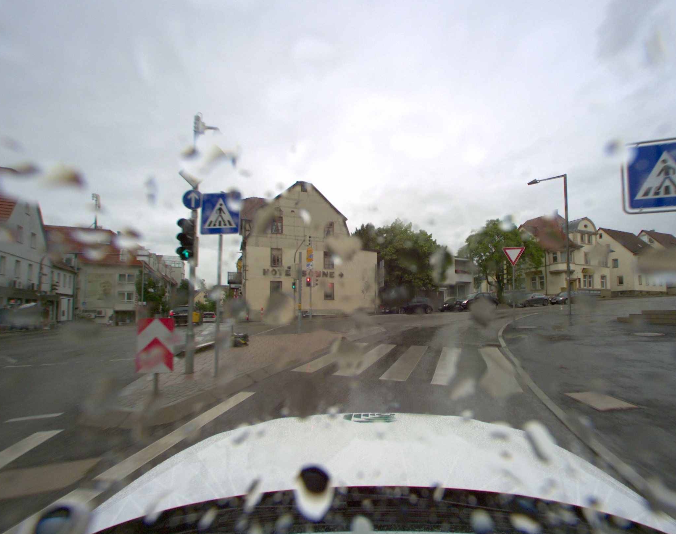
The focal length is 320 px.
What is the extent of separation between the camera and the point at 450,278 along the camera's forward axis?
1715 inches

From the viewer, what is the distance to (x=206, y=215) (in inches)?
235

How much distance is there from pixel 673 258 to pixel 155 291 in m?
90.4

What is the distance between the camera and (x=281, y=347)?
9.24m

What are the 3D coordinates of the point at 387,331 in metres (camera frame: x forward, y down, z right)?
(12.82, 2.62, 2.05)

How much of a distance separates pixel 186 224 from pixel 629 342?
1069 centimetres

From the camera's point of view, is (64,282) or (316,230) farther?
(64,282)

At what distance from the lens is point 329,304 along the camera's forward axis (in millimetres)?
31242

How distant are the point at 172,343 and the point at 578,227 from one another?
5.57 metres

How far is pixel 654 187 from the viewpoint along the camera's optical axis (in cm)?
343

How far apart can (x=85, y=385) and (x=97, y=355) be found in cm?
37

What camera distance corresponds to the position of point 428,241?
35184 mm

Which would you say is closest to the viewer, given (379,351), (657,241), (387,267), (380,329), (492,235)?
(379,351)

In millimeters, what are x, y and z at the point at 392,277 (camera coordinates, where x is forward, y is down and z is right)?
(34655, 1154, 6120)

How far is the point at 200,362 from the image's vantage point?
15.3 ft

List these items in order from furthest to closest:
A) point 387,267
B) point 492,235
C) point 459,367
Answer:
point 492,235 > point 387,267 > point 459,367

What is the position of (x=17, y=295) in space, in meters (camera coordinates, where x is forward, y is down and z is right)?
(26.59, 2.29, -24.39)

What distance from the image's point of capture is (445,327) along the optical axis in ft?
44.9

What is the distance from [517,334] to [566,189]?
7705 millimetres

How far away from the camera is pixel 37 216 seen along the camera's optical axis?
99.6ft

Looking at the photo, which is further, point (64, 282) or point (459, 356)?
point (64, 282)

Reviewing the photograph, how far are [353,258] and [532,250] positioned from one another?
26215 millimetres

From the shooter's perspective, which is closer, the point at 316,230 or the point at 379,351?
the point at 379,351
